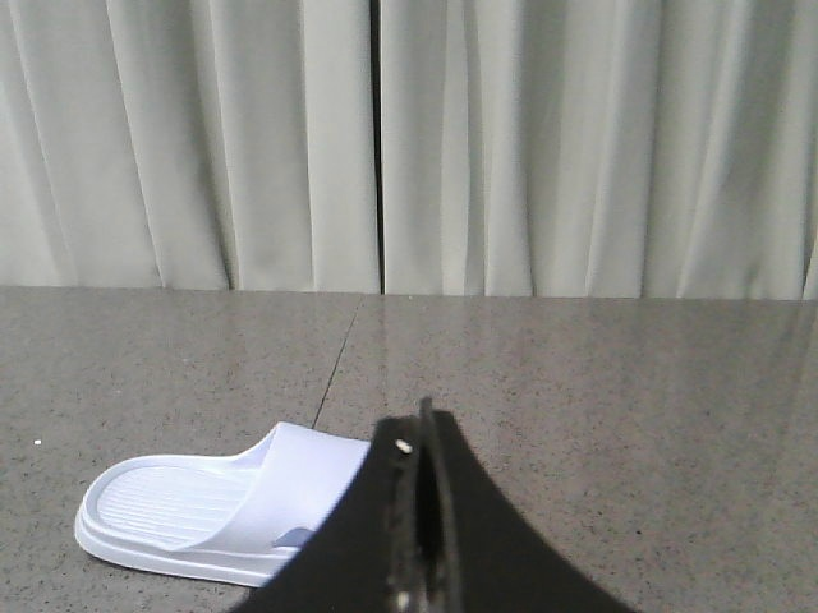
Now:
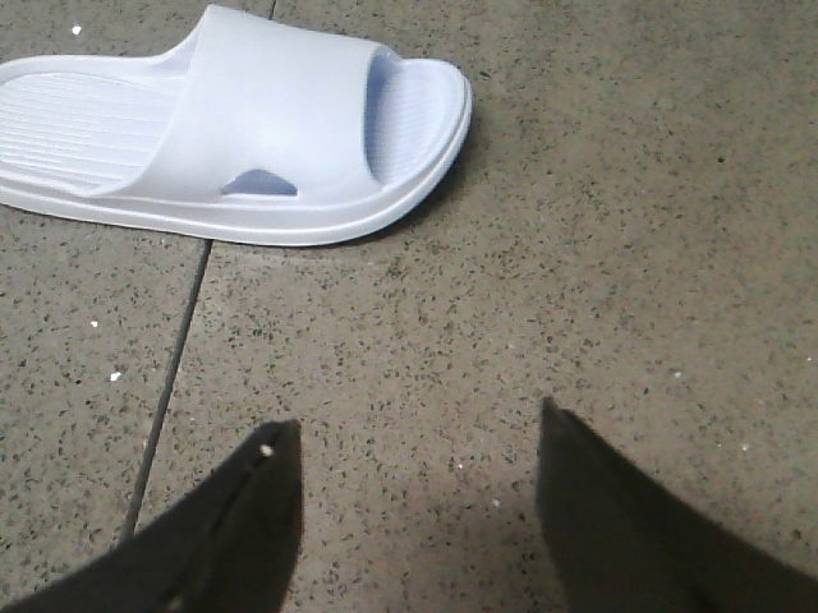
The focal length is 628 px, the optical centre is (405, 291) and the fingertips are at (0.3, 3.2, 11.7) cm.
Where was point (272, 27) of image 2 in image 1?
[320, 436]
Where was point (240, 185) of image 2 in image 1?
[287, 540]
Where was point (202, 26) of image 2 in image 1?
[274, 435]
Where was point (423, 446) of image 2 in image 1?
out of view
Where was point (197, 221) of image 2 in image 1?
[249, 570]
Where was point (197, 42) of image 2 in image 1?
[270, 446]
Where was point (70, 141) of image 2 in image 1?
[164, 513]
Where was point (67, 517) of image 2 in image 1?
out of view
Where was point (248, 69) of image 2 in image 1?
[302, 461]
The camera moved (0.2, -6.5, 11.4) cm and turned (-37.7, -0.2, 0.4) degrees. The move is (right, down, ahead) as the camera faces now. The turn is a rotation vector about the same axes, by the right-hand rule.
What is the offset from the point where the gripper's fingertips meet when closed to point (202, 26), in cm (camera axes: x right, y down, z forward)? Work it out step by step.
Match in image 1: (274, 435)
Lens distortion: small
Corrected for the turn = (274, 435) rotated by (37.7, 0.2, -0.4) degrees = (266, 2)
Parallax in x = 266 − 202 = 64 px
Pixels from centre = 266 − 405 = -139 px
Depth = (focal length × move right − pixels from centre × move ahead) / parallax = (628 × 0.2 − (-139) × 11.4) / 64 = (125.6 − (-1584.6)) / 64 = 1710.2 / 64 = 26.7 cm
Right of the camera = (x − centre x) × depth / focal length = (202 − 405) × 26.7 / 628 = -8.6 cm
Down from the camera = (y − centre y) × depth / focal length = (26 − 291) × 26.7 / 628 = -11.3 cm
Offset = (right, down, depth) − fingertips = (-8.6, -11.3, 26.7) − (0.3, 3.2, 11.7) = (-8.9, -14.5, 15.0) cm
Between the fingers? no
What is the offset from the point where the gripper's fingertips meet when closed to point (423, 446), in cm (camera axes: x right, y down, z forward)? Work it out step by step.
Match in image 1: out of view, so can't triangulate
Depth ≈ 23.4 cm
Right of the camera = (x − centre x) × depth / focal length = (423 − 405) × 23.4 / 628 = 0.7 cm
Down from the camera = (y − centre y) × depth / focal length = (446 − 291) × 23.4 / 628 = 5.8 cm
Offset = (right, down, depth) − fingertips = (0.7, 5.8, 23.4) − (0.3, 3.2, 11.7) = (0.4, 2.6, 11.7) cm
Between the fingers? no
